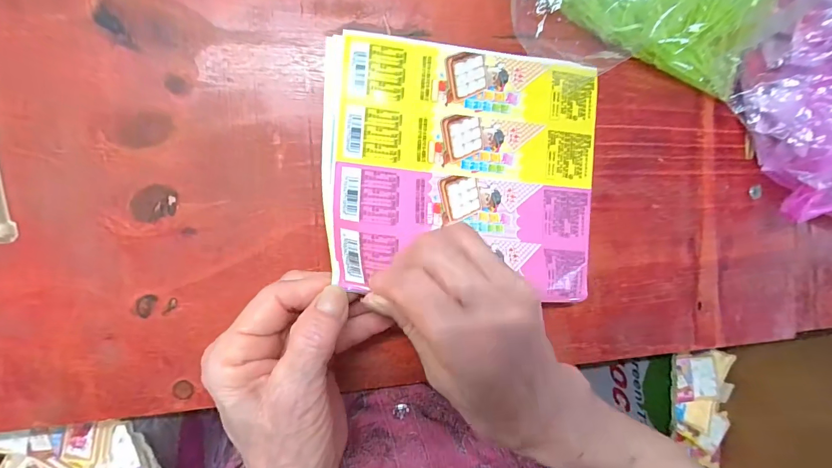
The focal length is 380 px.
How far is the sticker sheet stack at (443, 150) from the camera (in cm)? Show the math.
Endpoints: (322, 165), (593, 165)
Real size ≈ 16.2 cm
Apparent size = 593 − 322 = 271 px
Distance from the camera = focal length × real size / apparent size = 380 × 16.2 / 271 = 22.7 cm
